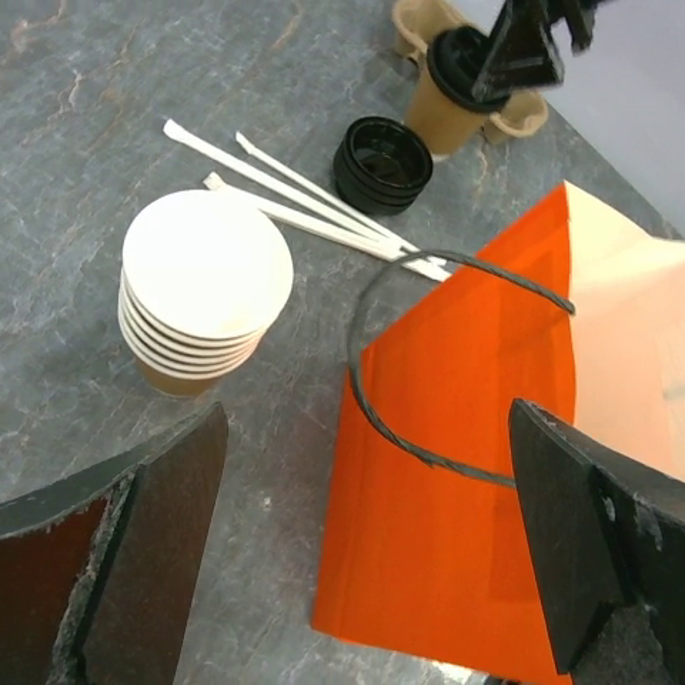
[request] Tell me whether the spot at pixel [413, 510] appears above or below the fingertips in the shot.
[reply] The spot at pixel [413, 510] appears below the fingertips in the shot.
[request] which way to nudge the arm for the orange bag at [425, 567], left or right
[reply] Right, that's it.
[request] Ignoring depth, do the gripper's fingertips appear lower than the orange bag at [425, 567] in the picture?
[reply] No.
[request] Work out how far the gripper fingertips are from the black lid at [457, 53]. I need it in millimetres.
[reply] Around 445 mm to the black lid at [457, 53].
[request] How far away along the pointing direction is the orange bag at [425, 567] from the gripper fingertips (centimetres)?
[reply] Around 1.0 cm forward.
